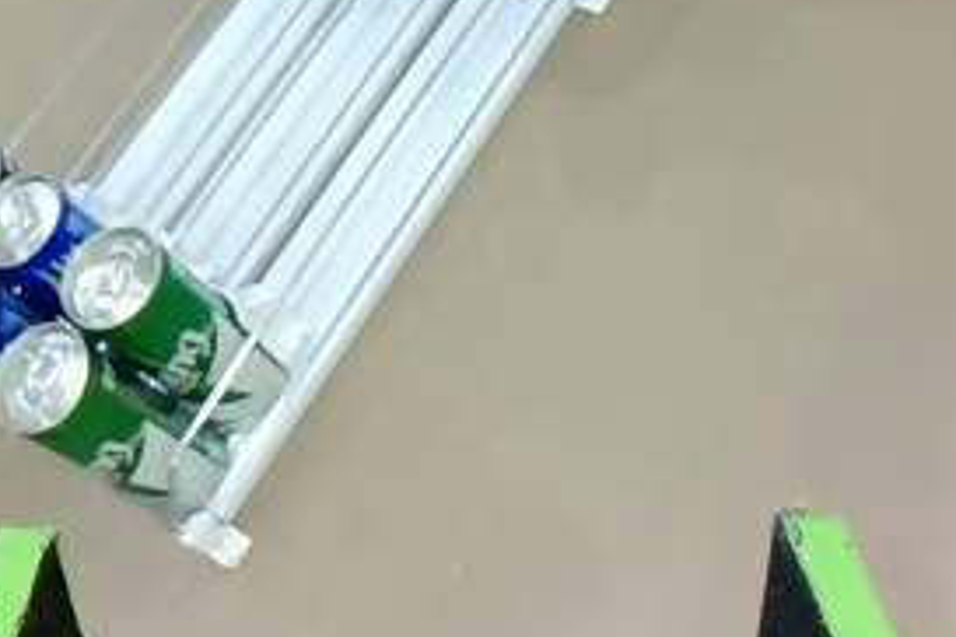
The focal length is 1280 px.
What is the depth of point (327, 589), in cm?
58.9
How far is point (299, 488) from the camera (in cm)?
62.4
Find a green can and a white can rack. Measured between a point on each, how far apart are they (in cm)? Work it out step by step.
Green can: at (124, 288), depth ≈ 54.3 cm
White can rack: at (351, 36), depth ≈ 75.9 cm
Offset across the image ≈ 15.2 cm
Depth offset = 75.9 - 54.3 = 21.6 cm
Total distance = √(offset across the image² + depth offset²) = √(15.2² + 21.6²) = 26.4 cm
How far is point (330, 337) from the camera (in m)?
0.653
